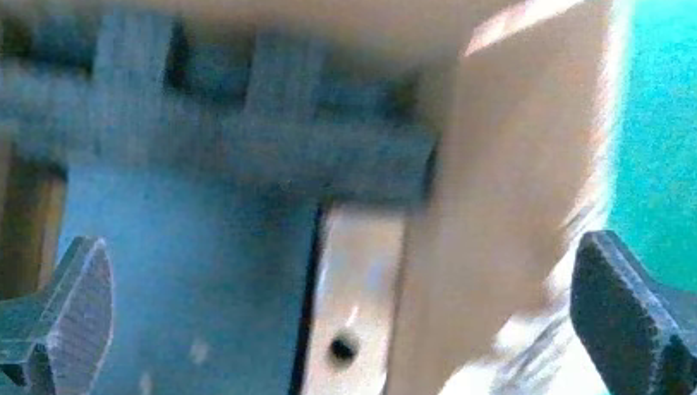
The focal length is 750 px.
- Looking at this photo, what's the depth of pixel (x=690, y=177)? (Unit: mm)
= 470
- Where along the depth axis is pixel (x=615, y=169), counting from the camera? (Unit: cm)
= 46.1
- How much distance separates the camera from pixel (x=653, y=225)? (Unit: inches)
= 18.4
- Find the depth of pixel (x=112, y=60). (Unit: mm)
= 311
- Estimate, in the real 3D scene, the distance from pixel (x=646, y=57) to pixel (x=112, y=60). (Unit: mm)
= 314
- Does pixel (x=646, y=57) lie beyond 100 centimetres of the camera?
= no
